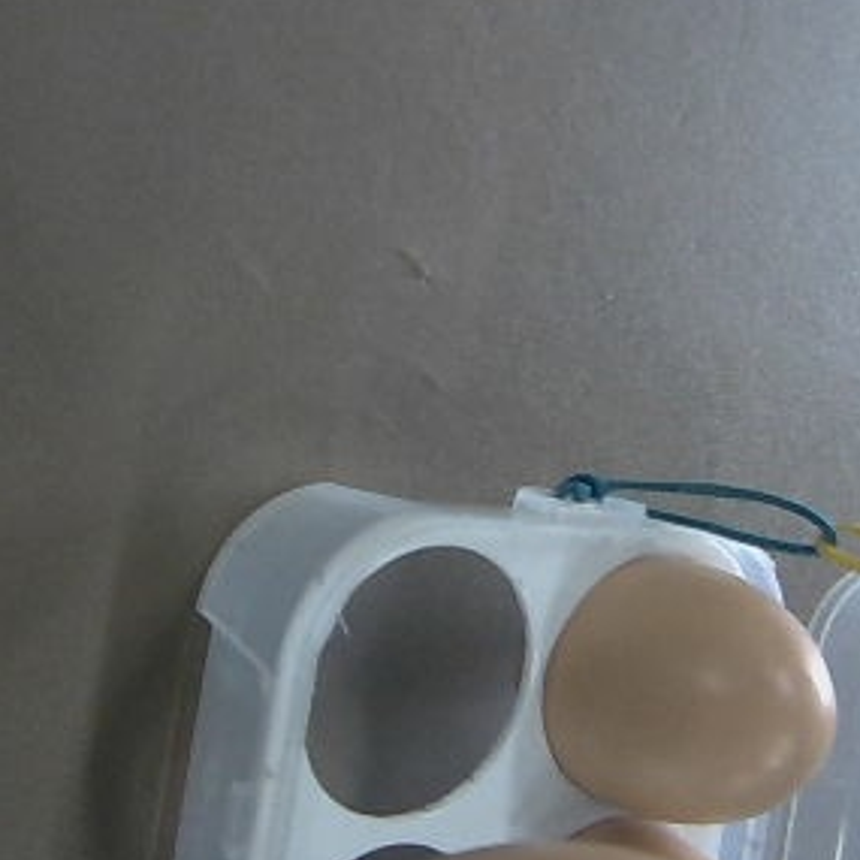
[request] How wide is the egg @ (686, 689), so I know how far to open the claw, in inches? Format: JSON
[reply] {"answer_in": 1.8}
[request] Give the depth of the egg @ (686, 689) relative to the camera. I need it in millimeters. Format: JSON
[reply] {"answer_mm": 222}
